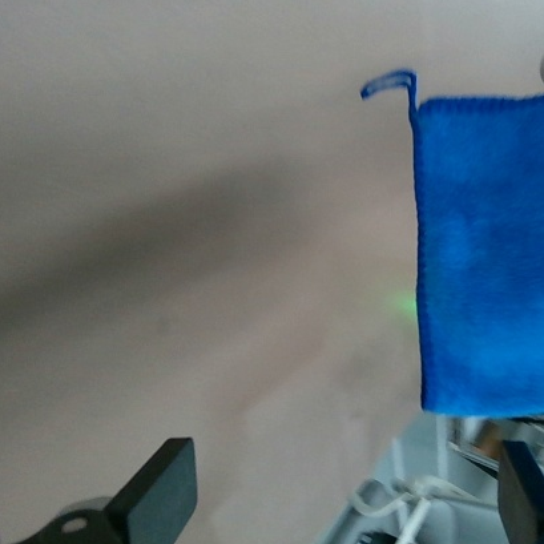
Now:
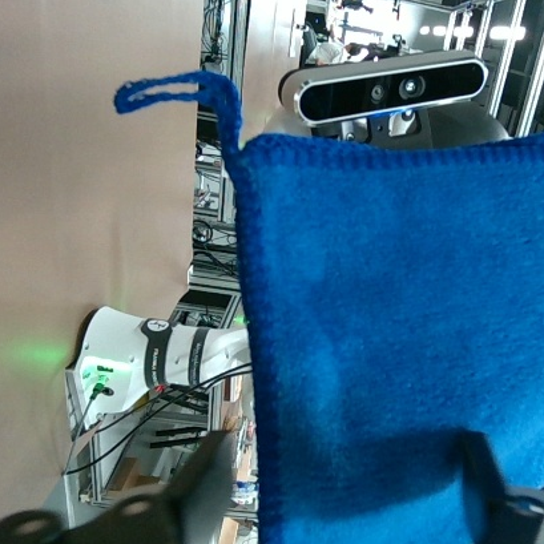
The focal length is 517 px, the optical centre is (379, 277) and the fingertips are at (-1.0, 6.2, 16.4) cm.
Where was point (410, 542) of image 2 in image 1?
[531, 374]
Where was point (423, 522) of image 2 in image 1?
[541, 362]
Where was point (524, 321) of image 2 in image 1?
out of view
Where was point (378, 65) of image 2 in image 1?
out of view
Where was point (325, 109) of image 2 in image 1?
out of view
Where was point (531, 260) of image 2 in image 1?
out of view
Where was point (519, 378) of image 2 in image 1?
out of view
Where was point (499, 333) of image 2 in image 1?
out of view
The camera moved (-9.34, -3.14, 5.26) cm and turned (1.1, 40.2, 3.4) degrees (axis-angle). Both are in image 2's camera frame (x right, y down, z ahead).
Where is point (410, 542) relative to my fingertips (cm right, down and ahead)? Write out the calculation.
Match in image 1: (531, 374)
Lens distortion: small
Corrected for the turn = (531, 374) rotated by (-1.1, -40.2, -3.4) degrees = (157, 391)
Shift in x = 157 - 410 = -253 px
Pixels from centre = 157 - 379 = -222 px
Depth = (focal length * move right - pixels from centre * move ahead) / shift = (517 * (-9.34) - (-222) * 5.26) / (-253) = (-4828.78 - (-1167.72)) / (-253) = -3661.06 / (-253) = 14.5 cm
Right of the camera = (x - centre x) * depth / focal length = (410 - 379) * 14.5 / 517 = 0.9 cm
Down from the camera = (y - centre y) * depth / focal length = (542 - 277) * 14.5 / 517 = 7.4 cm
From the fingertips = (right, down, depth) - fingertips = (0.9, 7.4, 14.5) - (-1.0, 6.2, 16.4) = (1.9, 1.2, -1.9) cm
Between the fingers? maybe
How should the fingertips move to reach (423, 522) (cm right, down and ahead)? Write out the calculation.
Match in image 1: (541, 362)
Lens distortion: small
Corrected for the turn = (541, 362) rotated by (-1.1, -40.2, -3.4) degrees = (167, 377)
Shift in x = 167 - 423 = -256 px
Pixels from centre = 167 - 379 = -212 px
Depth = (focal length * move right - pixels from centre * move ahead) / shift = (517 * (-9.34) - (-212) * 5.26) / (-256) = (-4828.78 - (-1115.12)) / (-256) = -3713.66 / (-256) = 14.5 cm
Right of the camera = (x - centre x) * depth / focal length = (423 - 379) * 14.5 / 517 = 1.2 cm
Down from the camera = (y - centre y) * depth / focal length = (522 - 277) * 14.5 / 517 = 6.9 cm
From the fingertips = (right, down, depth) - fingertips = (1.2, 6.9, 14.5) - (-1.0, 6.2, 16.4) = (2.2, 0.7, -1.9) cm
Between the fingers? maybe
